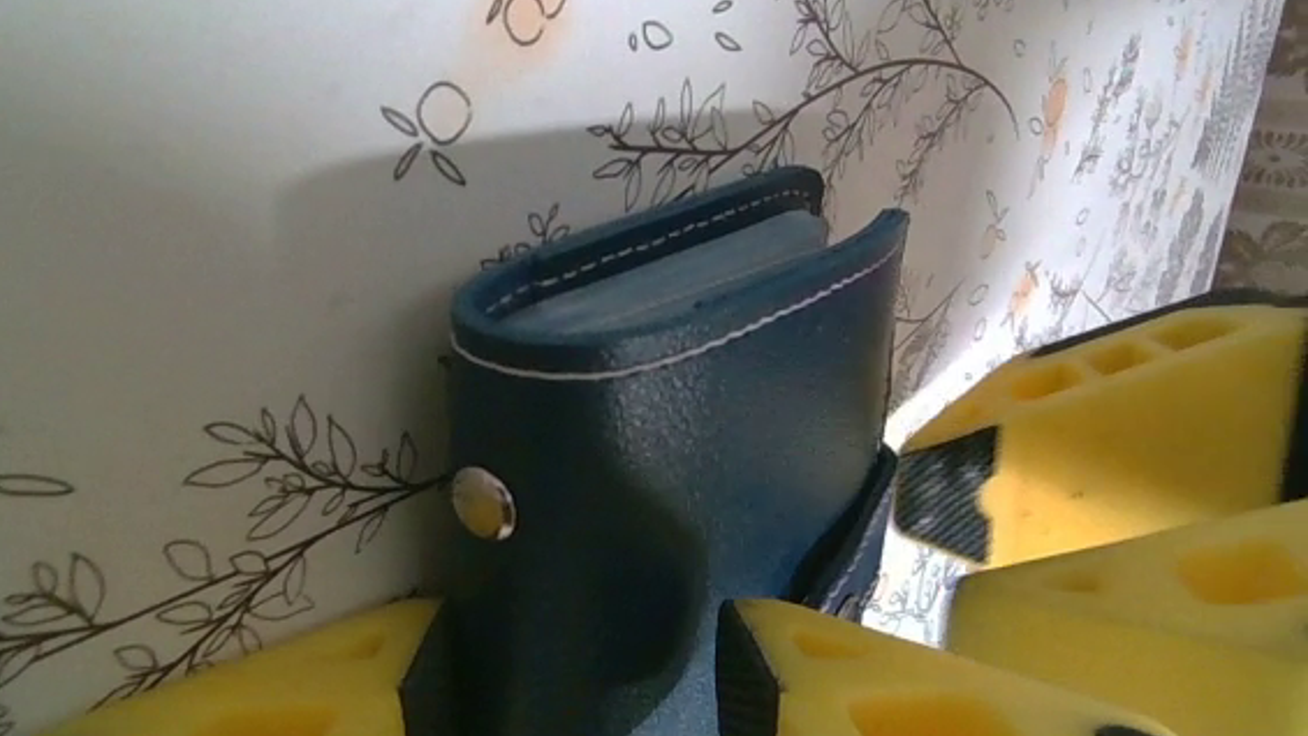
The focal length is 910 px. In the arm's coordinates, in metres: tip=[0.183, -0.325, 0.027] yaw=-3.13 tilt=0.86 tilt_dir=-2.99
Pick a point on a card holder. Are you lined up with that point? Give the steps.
Card holder: pixel (667, 447)
Spot straight below the gripper: (592, 639)
Offset right in the picture ~ -0.001 m
Offset up in the picture ~ 0.026 m
Picture right, in the arm's axes = (cos(yaw), sin(yaw)) = (cos(-3.13), sin(-3.13)) = (-1.000, -0.012)
Picture up, in the arm's axes = (-sin(yaw), cos(yaw)) = (0.012, -1.000)
Move = offset right * picture right + offset up * picture up = -0.001 * (-1.000, -0.012) + 0.026 * (0.012, -1.000) = (0.001, -0.026) m
New position = tip + move = (0.183, -0.325) + (0.001, -0.026) = (0.184, -0.351) m
Distance to move = sqrt(0.001**2 + (-0.026)**2) = 0.026 m
Lined up (within 0.02 m)? 0.026 >= 0.02, so no
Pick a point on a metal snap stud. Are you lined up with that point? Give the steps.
Metal snap stud: pixel (482, 498)
Spot straight below the gripper: (592, 639)
Offset right in the picture ~ -0.014 m
Offset up in the picture ~ 0.023 m
Picture right, in the arm's axes = (cos(yaw), sin(yaw)) = (cos(-3.13), sin(-3.13)) = (-1.000, -0.012)
Picture up, in the arm's axes = (-sin(yaw), cos(yaw)) = (0.012, -1.000)
Move = offset right * picture right + offset up * picture up = -0.014 * (-1.000, -0.012) + 0.023 * (0.012, -1.000) = (0.014, -0.023) m
New position = tip + move = (0.183, -0.325) + (0.014, -0.023) = (0.197, -0.348) m
Distance to move = sqrt(0.014**2 + (-0.023)**2) = 0.027 m
Lined up (within 0.02 m)? 0.027 >= 0.02, so no
